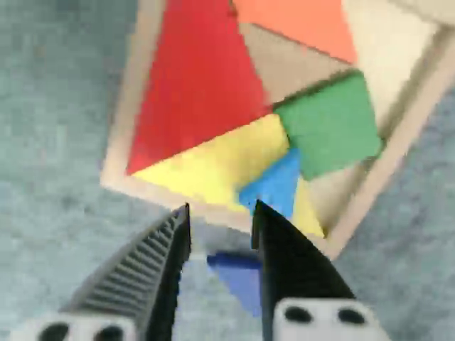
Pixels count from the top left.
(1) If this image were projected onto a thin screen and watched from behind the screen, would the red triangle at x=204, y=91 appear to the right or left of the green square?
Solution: right
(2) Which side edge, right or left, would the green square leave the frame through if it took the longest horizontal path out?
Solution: left
